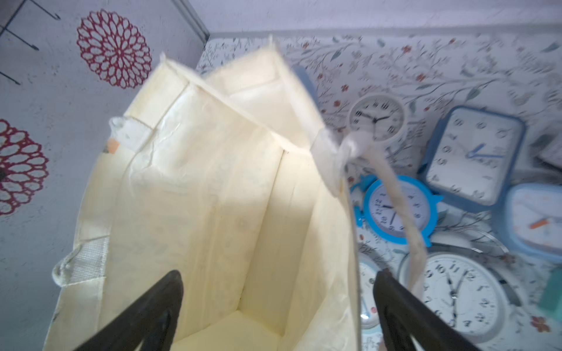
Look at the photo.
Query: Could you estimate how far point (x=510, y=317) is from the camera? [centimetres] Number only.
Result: 26.8
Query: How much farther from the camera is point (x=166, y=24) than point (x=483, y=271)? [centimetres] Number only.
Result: 34.9
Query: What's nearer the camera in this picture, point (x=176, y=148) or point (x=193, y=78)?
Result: point (x=193, y=78)
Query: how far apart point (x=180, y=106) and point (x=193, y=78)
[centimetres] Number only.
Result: 3.5
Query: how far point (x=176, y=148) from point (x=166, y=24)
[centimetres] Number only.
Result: 60.2
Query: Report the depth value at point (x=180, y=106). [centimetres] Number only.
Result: 20.5
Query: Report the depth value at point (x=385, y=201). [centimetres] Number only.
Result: 33.8
